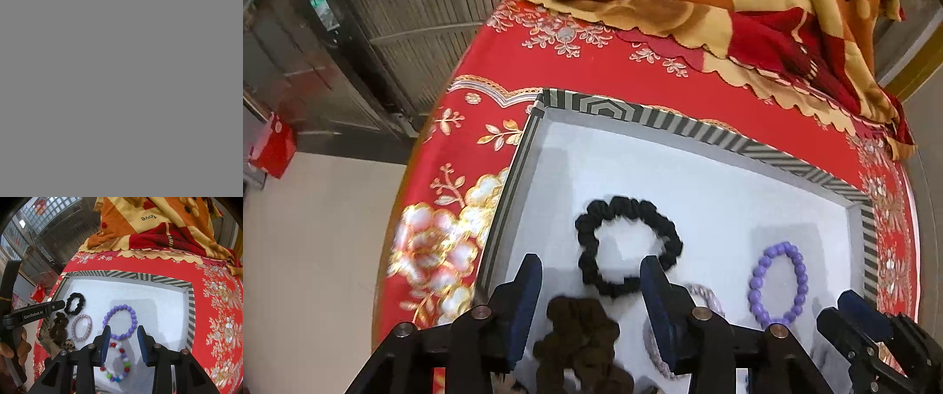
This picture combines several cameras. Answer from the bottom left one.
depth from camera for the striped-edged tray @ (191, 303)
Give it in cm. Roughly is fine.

13 cm

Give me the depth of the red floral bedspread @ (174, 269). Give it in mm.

202 mm

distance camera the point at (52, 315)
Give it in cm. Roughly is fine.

22 cm

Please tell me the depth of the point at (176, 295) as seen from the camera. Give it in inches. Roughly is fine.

7 in

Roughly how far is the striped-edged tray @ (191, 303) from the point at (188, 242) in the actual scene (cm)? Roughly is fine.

26 cm

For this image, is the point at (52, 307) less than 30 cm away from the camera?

yes

